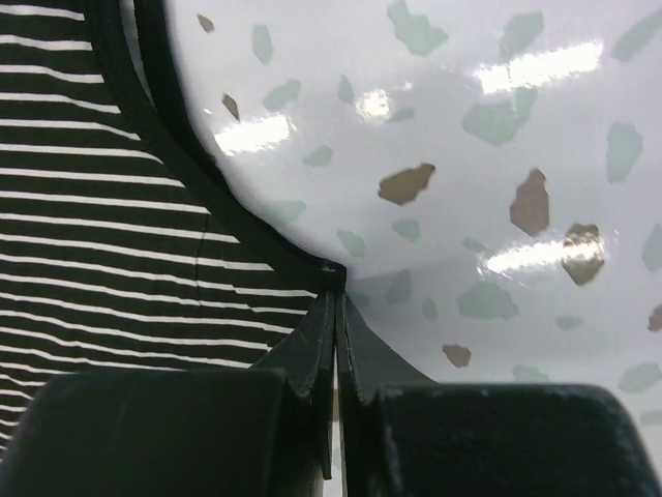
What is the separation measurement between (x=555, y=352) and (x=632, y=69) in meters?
0.091

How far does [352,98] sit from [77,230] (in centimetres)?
12.0

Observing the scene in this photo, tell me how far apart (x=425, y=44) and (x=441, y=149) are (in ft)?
0.103

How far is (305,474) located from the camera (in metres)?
0.062

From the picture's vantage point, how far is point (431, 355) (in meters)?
0.152

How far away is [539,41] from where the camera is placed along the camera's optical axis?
11.5cm

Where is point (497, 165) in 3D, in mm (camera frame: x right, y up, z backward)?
(49, 28, -127)

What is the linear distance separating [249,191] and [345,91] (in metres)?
0.048

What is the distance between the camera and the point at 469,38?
0.388 feet

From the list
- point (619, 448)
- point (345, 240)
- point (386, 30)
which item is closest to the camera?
point (619, 448)

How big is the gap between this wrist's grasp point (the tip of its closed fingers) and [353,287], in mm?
9

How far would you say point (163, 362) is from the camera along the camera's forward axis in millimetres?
173

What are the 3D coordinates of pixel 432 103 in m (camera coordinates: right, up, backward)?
(0.029, 0.047, -0.126)

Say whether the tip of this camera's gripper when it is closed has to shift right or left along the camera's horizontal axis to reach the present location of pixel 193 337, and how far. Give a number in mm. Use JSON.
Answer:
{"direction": "left", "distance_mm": 58}

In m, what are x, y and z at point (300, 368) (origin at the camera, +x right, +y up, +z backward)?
(-0.008, -0.022, -0.080)

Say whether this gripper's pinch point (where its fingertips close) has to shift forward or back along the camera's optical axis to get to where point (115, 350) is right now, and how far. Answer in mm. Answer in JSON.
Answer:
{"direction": "forward", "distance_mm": 26}

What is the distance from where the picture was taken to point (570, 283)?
0.438ft

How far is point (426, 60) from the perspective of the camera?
0.401 ft

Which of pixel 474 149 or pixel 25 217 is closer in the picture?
pixel 474 149

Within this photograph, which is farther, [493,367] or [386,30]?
[493,367]

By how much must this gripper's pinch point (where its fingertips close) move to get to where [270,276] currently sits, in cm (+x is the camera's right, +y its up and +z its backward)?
(-2.4, 1.0, -0.3)

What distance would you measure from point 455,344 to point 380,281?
36mm

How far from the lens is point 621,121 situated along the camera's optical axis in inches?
4.60

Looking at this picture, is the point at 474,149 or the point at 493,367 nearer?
the point at 474,149

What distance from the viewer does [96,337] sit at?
175 millimetres

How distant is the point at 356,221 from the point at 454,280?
0.040 metres

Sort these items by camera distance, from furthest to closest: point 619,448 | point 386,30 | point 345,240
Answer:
point 345,240, point 386,30, point 619,448
